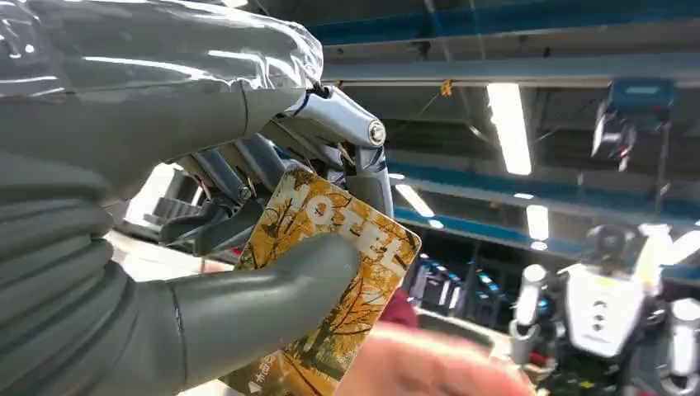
Q1. Looking from the camera, how much further away is the spot at pixel column 543, row 297 than the spot at pixel column 602, row 355?
(1) 0.8 feet
(2) 1.4 feet
A1. 1

Q2. What is the direct line distance between the spot at pixel column 543, row 297 and the spot at pixel column 603, row 359?
(1) 1.8 feet
(2) 3.2 feet
(3) 1.0 feet
A2. 3

Q3. Work out how far the spot at pixel column 603, row 359 is from the camera's viewpoint.
(1) 9.9 feet
(2) 4.6 feet
(3) 2.2 feet
A3. 2

Q4. please estimate depth for the spot at pixel column 643, row 368
(1) 8.8 feet
(2) 4.6 feet
A4. 2

